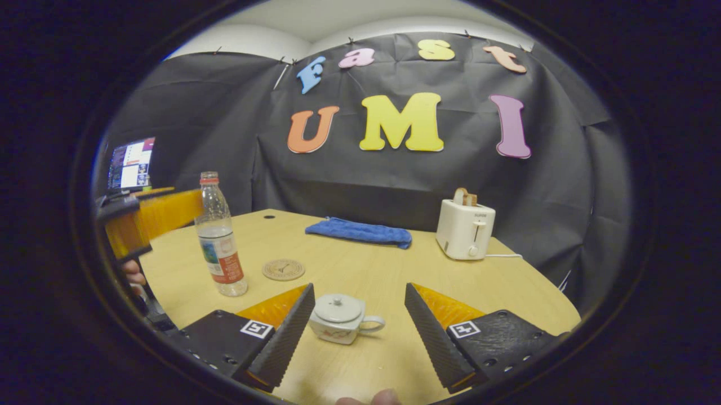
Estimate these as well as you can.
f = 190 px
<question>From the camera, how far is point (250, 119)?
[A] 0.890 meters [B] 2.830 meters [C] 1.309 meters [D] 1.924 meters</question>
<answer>A</answer>
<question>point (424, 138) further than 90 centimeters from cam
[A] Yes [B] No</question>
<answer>B</answer>
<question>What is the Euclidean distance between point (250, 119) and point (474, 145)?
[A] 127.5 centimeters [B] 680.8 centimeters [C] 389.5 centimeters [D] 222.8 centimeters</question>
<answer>A</answer>
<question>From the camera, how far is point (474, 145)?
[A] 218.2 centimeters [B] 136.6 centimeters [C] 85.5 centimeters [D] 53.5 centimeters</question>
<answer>D</answer>
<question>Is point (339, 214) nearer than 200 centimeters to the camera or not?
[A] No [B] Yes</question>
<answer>B</answer>
